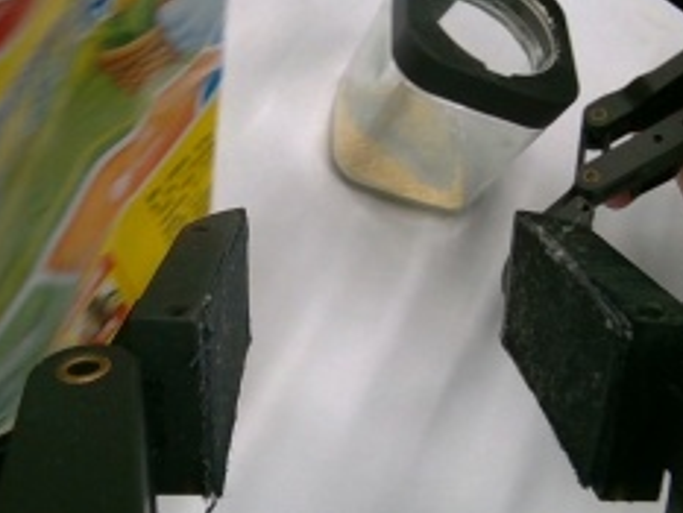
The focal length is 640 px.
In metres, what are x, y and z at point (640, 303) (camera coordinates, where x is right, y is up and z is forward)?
(0.035, -0.005, 0.076)

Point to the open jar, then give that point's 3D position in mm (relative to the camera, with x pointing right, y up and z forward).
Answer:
(449, 89), at (39, 60, 231)

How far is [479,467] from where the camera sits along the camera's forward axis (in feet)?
0.815

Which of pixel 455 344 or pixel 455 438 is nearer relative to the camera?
pixel 455 438

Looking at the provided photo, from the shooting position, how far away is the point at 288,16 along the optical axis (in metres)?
0.328

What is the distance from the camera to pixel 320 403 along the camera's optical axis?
0.235 metres

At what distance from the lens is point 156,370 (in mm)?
73

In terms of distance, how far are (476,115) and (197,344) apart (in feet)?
0.630

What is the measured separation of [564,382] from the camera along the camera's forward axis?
0.086 m

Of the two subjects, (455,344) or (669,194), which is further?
(669,194)

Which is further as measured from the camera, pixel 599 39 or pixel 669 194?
pixel 599 39

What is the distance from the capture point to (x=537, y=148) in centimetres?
35.2

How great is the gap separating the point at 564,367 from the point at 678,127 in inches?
6.38

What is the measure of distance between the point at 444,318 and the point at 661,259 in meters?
0.150

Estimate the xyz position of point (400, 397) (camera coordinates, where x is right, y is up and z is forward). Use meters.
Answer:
(0.022, -0.055, 0.249)

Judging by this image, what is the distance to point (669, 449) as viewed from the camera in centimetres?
7.6

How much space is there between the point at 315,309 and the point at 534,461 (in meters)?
0.108

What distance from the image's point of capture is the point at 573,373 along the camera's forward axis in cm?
8.4
